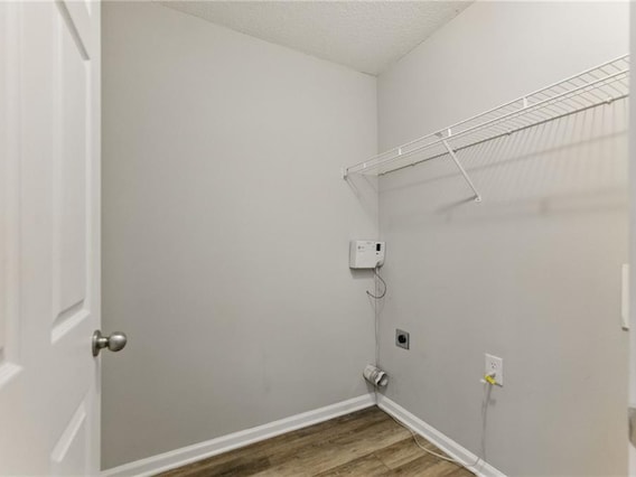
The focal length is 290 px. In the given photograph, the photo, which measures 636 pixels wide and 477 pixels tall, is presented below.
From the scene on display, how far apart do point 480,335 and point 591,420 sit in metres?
0.44

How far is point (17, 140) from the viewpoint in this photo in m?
0.39

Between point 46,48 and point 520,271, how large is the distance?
1.63 m

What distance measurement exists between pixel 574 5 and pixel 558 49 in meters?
0.15

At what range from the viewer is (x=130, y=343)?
4.36 ft

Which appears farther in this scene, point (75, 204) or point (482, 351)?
point (482, 351)

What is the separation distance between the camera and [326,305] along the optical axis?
1.86 meters

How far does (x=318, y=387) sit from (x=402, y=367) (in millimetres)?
541

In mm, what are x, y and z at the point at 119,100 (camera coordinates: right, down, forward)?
(-941, -653, 1315)

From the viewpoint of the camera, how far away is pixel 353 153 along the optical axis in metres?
1.98

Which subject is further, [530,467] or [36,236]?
[530,467]

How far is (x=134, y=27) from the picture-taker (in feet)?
4.46

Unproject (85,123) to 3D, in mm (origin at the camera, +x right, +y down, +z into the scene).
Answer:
(-583, -287, 693)

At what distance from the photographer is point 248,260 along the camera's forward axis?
1.63 m

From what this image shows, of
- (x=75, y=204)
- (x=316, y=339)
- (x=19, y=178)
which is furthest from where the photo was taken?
(x=316, y=339)

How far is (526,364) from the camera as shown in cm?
126

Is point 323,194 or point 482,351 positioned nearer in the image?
point 482,351

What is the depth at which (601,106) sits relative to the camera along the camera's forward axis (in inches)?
42.0

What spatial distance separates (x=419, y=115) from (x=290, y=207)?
94 cm

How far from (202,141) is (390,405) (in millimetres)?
1972

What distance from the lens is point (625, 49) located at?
1.02m

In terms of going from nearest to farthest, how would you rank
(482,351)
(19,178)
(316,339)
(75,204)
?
(19,178)
(75,204)
(482,351)
(316,339)

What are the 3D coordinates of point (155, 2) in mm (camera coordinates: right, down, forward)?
(-817, -1177, 1401)
